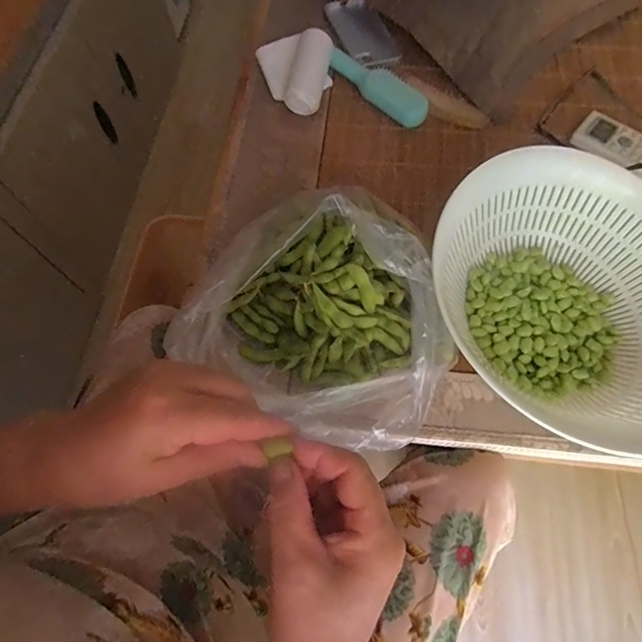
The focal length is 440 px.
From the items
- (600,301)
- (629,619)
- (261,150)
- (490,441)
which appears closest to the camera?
(490,441)

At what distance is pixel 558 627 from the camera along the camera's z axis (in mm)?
746

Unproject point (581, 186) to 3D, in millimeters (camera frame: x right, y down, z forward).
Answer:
(263, -136, 441)

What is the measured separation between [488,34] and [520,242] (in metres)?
0.318

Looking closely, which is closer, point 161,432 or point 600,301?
point 161,432

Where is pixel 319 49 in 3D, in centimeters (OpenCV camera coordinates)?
(-0.3, -36.5, 58.7)

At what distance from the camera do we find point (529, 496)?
2.638 feet

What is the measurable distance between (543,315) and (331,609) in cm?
34.2

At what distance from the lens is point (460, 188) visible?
1.373ft

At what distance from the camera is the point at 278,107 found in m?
0.595

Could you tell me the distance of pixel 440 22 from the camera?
613 mm

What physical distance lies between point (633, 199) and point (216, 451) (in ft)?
1.468

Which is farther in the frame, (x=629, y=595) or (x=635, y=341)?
(x=629, y=595)

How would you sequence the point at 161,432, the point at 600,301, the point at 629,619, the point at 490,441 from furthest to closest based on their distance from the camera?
the point at 629,619 > the point at 600,301 > the point at 490,441 > the point at 161,432

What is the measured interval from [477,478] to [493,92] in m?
0.493

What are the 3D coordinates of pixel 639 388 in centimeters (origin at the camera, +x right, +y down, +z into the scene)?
(28.8, 6.1, 39.6)

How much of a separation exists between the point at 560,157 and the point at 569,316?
6.18 inches

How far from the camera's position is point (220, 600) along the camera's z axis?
35.7cm

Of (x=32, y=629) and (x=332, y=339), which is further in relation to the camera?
(x=332, y=339)

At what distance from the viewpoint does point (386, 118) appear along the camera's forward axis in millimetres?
585

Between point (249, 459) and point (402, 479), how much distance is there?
250mm

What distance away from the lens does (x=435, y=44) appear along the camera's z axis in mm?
622

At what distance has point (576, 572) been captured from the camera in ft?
2.541
